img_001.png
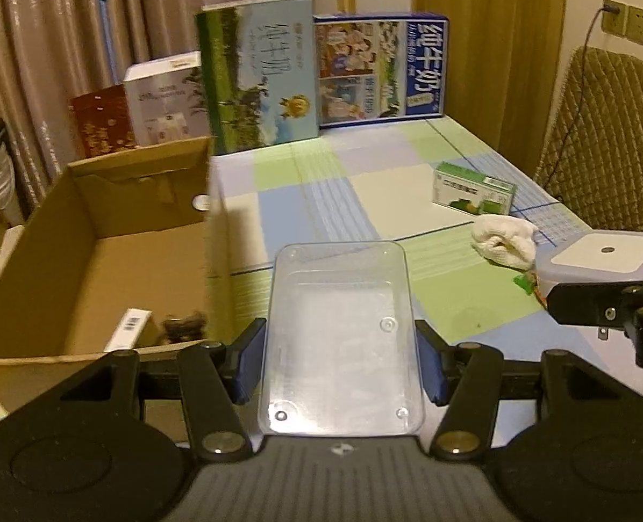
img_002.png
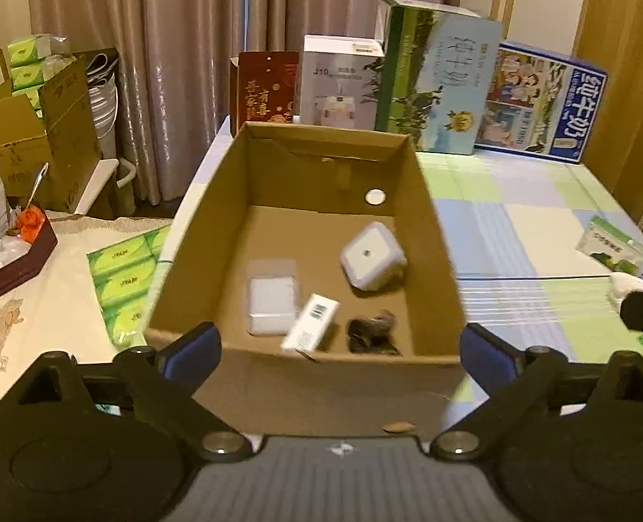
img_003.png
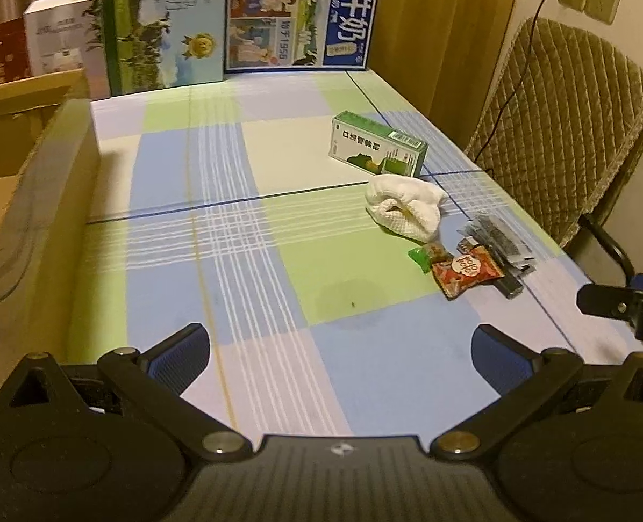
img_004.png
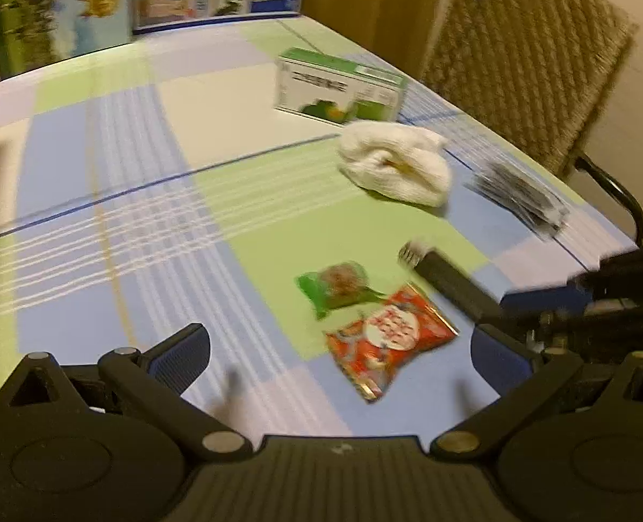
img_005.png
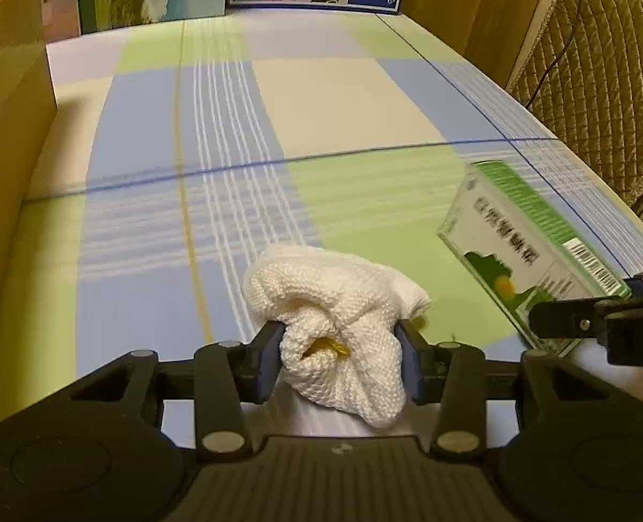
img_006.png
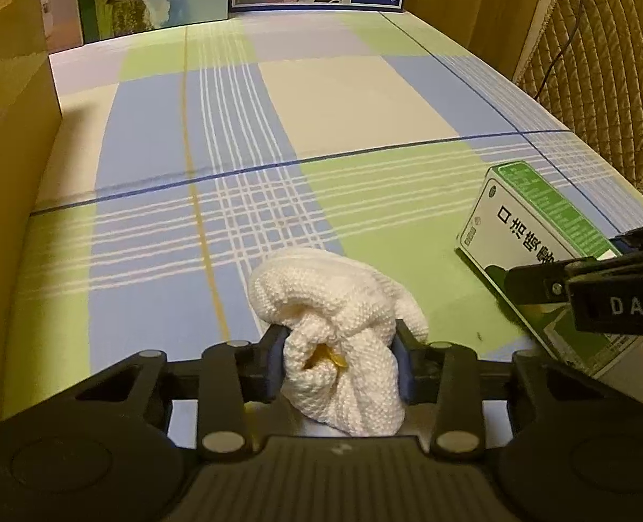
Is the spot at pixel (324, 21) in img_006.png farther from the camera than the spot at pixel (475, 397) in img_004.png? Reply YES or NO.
YES
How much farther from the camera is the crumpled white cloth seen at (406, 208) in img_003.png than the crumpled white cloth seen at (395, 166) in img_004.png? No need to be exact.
11 cm
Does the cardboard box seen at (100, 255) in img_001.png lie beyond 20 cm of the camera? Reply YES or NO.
YES
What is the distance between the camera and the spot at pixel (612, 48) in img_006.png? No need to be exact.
56 cm
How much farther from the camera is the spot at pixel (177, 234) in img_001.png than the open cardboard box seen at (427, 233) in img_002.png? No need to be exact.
16 cm
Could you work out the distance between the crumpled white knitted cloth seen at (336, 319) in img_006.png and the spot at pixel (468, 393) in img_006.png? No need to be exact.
6 cm
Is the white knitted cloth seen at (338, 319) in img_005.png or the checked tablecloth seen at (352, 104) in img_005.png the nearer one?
The white knitted cloth
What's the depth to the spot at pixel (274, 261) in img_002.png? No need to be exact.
48 cm
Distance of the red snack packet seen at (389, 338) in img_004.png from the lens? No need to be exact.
20 cm
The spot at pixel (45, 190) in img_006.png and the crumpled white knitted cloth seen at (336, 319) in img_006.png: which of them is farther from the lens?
The spot at pixel (45, 190) in img_006.png
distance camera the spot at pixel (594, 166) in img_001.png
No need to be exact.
84 cm
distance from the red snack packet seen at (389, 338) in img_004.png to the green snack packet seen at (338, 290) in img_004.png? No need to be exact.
4 cm
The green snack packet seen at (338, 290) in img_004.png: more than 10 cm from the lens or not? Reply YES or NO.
YES
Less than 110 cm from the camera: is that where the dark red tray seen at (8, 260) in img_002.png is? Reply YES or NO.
YES
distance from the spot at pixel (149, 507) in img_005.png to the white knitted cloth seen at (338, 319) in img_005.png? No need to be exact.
9 cm
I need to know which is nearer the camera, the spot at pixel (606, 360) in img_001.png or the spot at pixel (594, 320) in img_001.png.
The spot at pixel (594, 320) in img_001.png
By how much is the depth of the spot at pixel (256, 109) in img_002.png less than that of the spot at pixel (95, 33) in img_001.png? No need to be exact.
51 cm
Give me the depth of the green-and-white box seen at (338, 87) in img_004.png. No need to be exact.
33 cm
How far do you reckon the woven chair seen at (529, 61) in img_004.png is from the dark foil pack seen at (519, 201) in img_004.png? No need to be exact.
59 cm
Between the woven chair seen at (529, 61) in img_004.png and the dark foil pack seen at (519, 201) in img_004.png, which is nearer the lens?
The dark foil pack
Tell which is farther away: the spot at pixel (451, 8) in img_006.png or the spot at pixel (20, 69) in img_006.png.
The spot at pixel (451, 8) in img_006.png
